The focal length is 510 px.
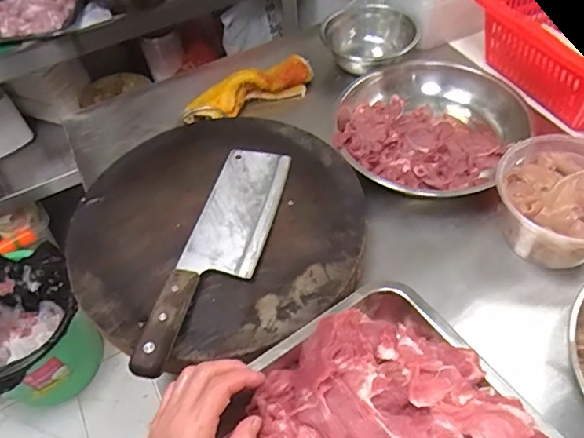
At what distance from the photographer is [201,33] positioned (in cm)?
125.0

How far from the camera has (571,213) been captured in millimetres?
507

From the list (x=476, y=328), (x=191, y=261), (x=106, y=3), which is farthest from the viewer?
(x=106, y=3)

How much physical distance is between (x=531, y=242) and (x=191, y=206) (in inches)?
15.10

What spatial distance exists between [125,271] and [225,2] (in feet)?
2.250

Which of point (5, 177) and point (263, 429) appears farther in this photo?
point (5, 177)

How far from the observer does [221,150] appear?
643mm

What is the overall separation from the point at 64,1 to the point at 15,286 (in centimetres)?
69.5

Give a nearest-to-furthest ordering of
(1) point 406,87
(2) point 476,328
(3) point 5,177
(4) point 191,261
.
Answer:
(4) point 191,261, (2) point 476,328, (1) point 406,87, (3) point 5,177

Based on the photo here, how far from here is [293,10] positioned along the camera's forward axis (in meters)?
1.115

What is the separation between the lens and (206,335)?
19.44 inches

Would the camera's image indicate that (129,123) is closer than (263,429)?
No

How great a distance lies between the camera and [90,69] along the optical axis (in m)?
1.160

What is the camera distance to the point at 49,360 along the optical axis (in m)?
1.142

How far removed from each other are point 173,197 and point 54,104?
2.674 ft

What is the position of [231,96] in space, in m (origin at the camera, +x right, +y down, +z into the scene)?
(-0.086, -0.176, 0.731)

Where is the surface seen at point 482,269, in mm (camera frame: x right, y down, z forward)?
(221, 59, 592)

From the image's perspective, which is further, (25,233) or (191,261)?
(25,233)

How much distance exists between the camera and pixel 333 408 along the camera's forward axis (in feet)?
1.382

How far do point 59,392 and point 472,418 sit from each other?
121.7 cm

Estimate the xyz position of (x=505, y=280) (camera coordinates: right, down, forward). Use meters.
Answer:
(0.246, 0.071, 0.586)

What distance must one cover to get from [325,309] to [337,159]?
7.89 inches

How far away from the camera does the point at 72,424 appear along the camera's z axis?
4.411 ft
